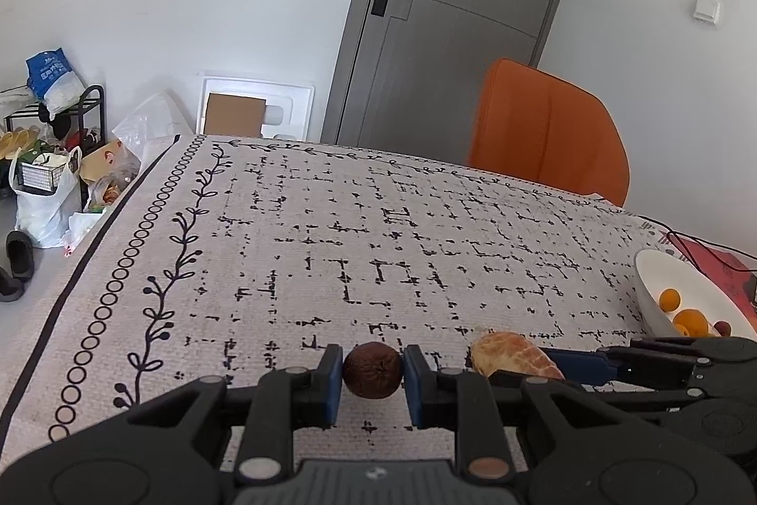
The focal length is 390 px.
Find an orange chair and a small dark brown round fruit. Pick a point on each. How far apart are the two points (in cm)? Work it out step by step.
Orange chair: at (547, 137), depth: about 79.0 cm
Small dark brown round fruit: at (372, 372), depth: about 13.4 cm
Difference across the image: about 50.2 cm
Depth difference = 79.0 - 13.4 = 65.6 cm
Straight-line distance = sqrt(difference across the image^2 + depth difference^2) = sqrt(50.2^2 + 65.6^2) = 82.6 cm
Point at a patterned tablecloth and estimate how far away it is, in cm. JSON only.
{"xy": [327, 237], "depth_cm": 28.2}
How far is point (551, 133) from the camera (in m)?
0.79
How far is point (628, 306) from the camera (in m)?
0.31
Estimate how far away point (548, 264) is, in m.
0.33
